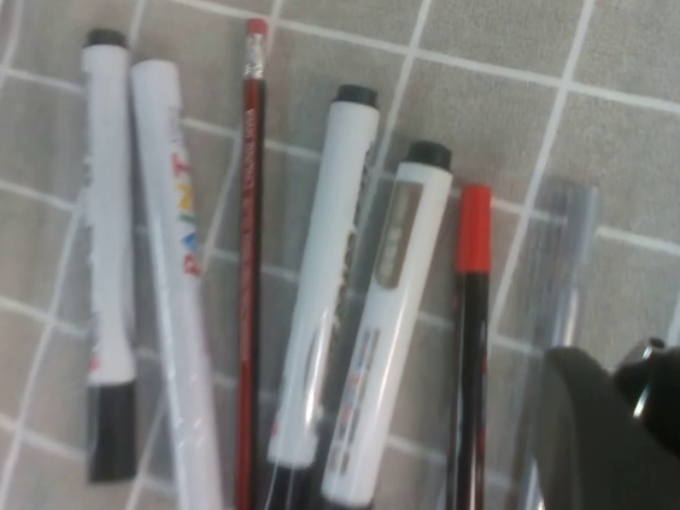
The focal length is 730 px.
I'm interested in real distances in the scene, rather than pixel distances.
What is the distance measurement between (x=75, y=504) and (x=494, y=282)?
0.157 m

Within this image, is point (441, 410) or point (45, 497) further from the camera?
point (45, 497)

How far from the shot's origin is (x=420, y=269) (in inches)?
8.37

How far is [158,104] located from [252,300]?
70 millimetres

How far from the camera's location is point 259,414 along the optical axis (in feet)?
0.762

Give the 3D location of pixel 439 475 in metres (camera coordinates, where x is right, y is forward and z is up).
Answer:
(0.030, 0.219, -0.067)

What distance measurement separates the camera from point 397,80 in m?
0.231

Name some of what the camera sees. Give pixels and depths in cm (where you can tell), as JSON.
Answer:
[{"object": "clear pen", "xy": [578, 240]}, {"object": "pencil", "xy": [252, 263], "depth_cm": 23.2}]

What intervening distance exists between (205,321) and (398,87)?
3.83 inches

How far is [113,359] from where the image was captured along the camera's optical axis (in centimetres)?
23.3

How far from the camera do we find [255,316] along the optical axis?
0.232 metres

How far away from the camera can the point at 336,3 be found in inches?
9.33

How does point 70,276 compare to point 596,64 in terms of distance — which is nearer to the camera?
point 596,64

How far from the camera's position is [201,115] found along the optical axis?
244 mm

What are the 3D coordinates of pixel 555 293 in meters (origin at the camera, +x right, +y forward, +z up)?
(0.063, 0.213, -0.011)

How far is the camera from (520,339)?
0.217 metres
